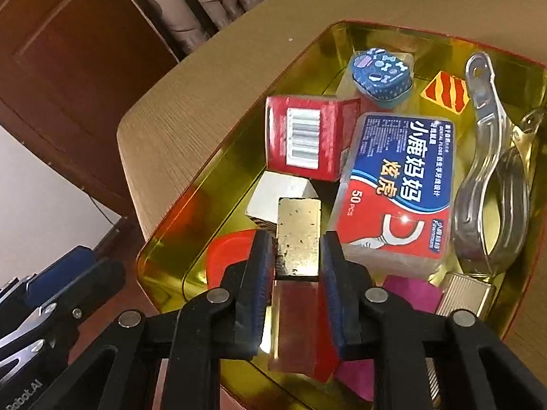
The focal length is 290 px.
the red barcode box breadth: 55 mm.
